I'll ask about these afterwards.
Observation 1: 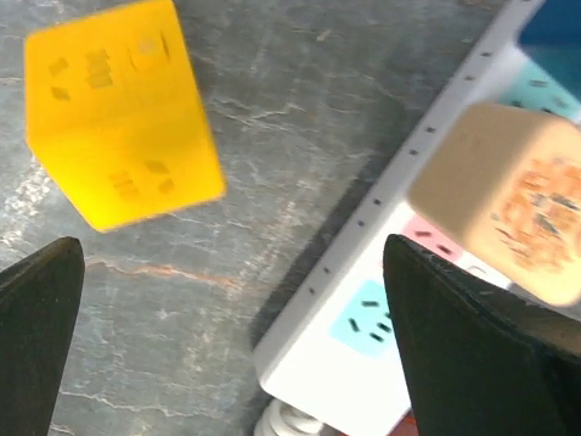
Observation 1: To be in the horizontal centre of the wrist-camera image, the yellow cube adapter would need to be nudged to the right.
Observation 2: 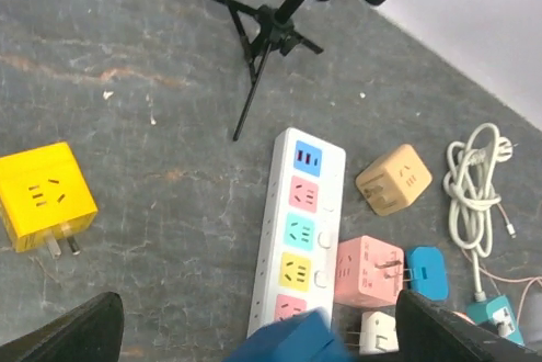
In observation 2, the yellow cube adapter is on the left.
